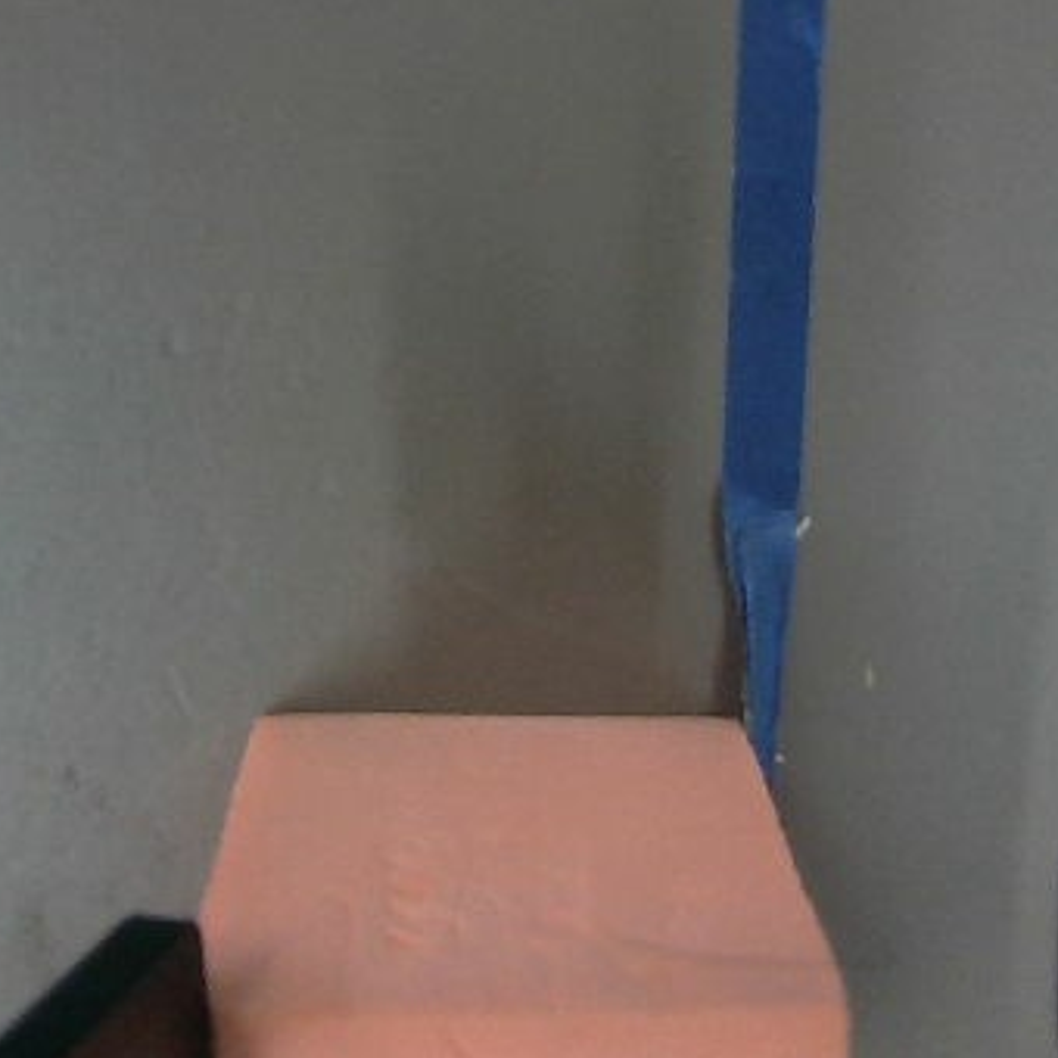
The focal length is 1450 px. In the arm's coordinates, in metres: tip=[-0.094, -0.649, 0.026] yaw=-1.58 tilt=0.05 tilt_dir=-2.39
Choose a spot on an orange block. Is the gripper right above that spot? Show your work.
Orange block: pixel (530, 910)
Spot straight below the gripper: (611, 892)
Error right in the picture ≈ -0.009 m
Error up in the picture ≈ 0.010 m
Picture right, in the arm's axes = (cos(yaw), sin(yaw)) = (cos(-1.58), sin(-1.58)) = (-0.009, -1.000)
Picture up, in the arm's axes = (-sin(yaw), cos(yaw)) = (1.000, -0.009)
Move = error right * picture right + error up * picture up = -0.009 * (-0.009, -1.000) + 0.010 * (1.000, -0.009) = (0.010, 0.009) m
New position = tip + move = (-0.094, -0.649) + (0.010, 0.009) = (-0.084, -0.640) m
Distance to move = sqrt(0.010^2 + 0.009^2) = 0.013 m
Lined up (within 0.02 m)? 0.013 < 0.02, so yes
